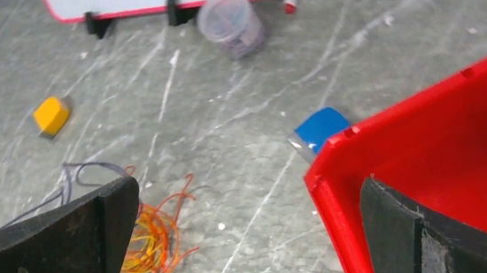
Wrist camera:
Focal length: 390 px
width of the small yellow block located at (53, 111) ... 0.046 meters
